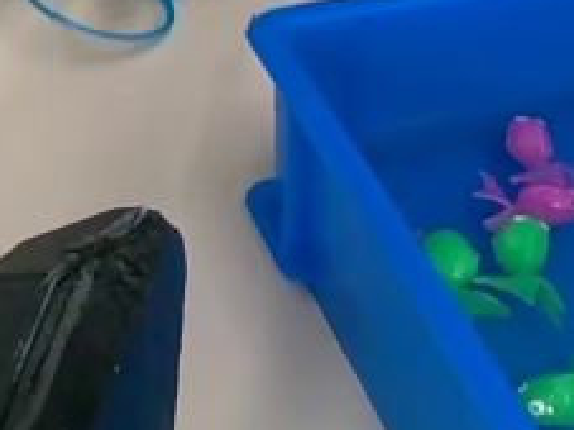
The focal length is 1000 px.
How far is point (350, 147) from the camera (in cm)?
27.3
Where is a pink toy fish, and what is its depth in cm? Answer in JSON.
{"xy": [555, 203], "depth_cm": 34.4}
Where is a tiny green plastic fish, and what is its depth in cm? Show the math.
Pixel: (519, 246)
Endpoints: (517, 297), (550, 235)
Span in the image = sqrt((550 - 517)^2 + (297 - 235)^2) = 70 px
True span: about 2.4 cm
Distance from the camera = focal length * true span / span in the image = 1000 * 2.4 / 70 = 34.3 cm
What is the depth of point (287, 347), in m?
0.324
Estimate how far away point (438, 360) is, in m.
0.241
